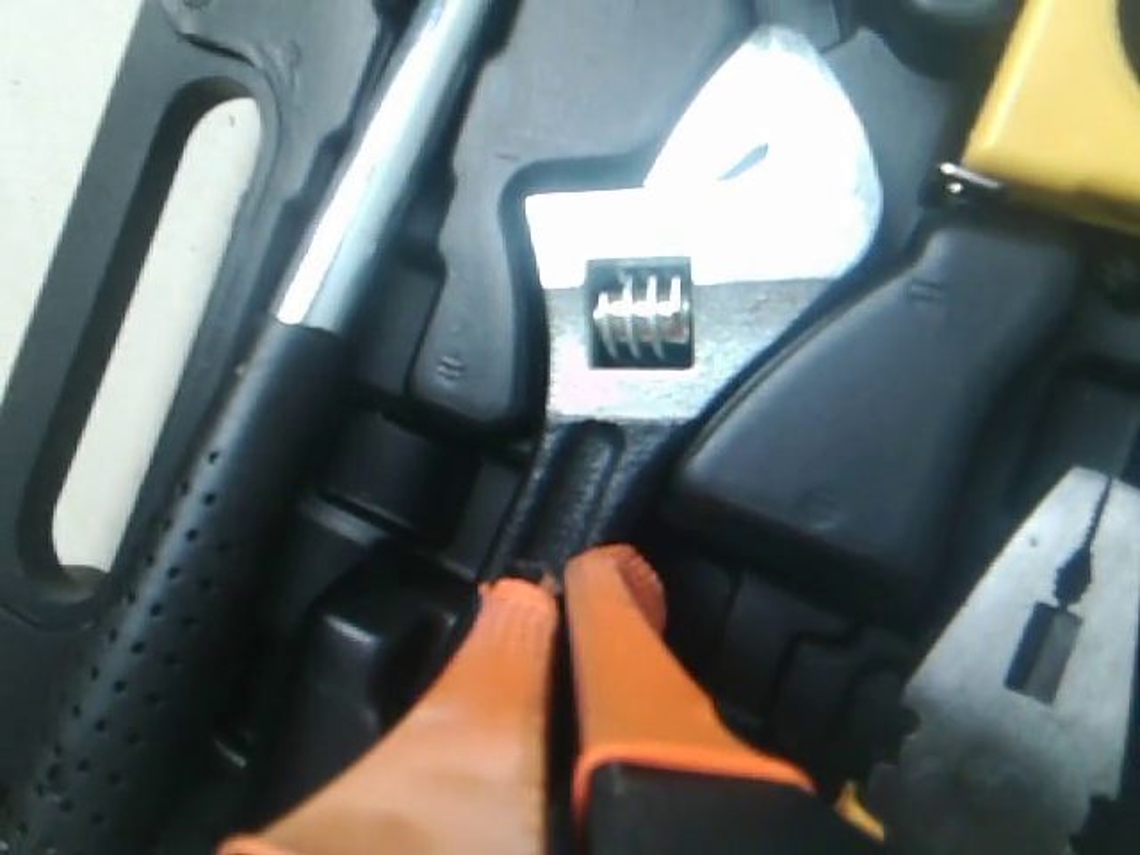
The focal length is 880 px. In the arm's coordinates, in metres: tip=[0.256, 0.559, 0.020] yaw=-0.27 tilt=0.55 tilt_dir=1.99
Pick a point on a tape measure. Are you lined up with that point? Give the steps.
Tape measure: pixel (1055, 134)
Spot straight below the gripper: (580, 616)
Error right in the image ~ 0.061 m
Error up in the image ~ 0.065 m
Image right, in the arm's axes = (cos(yaw), sin(yaw)) = (cos(-0.27), sin(-0.27)) = (0.964, -0.267)
Image up, in the arm's axes = (-sin(yaw), cos(yaw)) = (0.267, 0.964)
Move = error right * image right + error up * image up = 0.061 * (0.964, -0.267) + 0.065 * (0.267, 0.964) = (0.076, 0.046) m
Target = tip + move = (0.256, 0.559) + (0.076, 0.046) = (0.332, 0.605) m
Distance to move = sqrt(0.076**2 + 0.046**2) = 0.089 m
Lined up (within 0.02 m)? 0.089 >= 0.02, so no
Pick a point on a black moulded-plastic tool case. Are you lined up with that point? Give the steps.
Black moulded-plastic tool case: pixel (822, 517)
Spot straight below the gripper: (580, 616)
Error right in the image ~ 0.033 m
Error up in the image ~ 0.016 m
Image right, in the arm's axes = (cos(yaw), sin(yaw)) = (cos(-0.27), sin(-0.27)) = (0.964, -0.267)
Image up, in the arm's axes = (-sin(yaw), cos(yaw)) = (0.267, 0.964)
Move = error right * image right + error up * image up = 0.033 * (0.964, -0.267) + 0.016 * (0.267, 0.964) = (0.036, 0.007) m
Target = tip + move = (0.256, 0.559) + (0.036, 0.007) = (0.292, 0.566) m
Distance to move = sqrt(0.036**2 + 0.007**2) = 0.037 m
Lined up (within 0.02 m)? 0.037 >= 0.02, so no
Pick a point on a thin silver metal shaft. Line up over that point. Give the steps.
Thin silver metal shaft: pixel (330, 271)
Spot straight below the gripper: (580, 616)
Error right in the image ~ -0.039 m
Error up in the image ~ 0.051 m
Image right, in the arm's axes = (cos(yaw), sin(yaw)) = (cos(-0.27), sin(-0.27)) = (0.964, -0.267)
Image up, in the arm's axes = (-sin(yaw), cos(yaw)) = (0.267, 0.964)
Move = error right * image right + error up * image up = -0.039 * (0.964, -0.267) + 0.051 * (0.267, 0.964) = (-0.024, 0.060) m
Target = tip + move = (0.256, 0.559) + (-0.024, 0.060) = (0.232, 0.619) m
Distance to move = sqrt((-0.024)**2 + 0.060**2) = 0.065 m
Lined up before moving (within 0.02 m)? 0.065 >= 0.02, so no
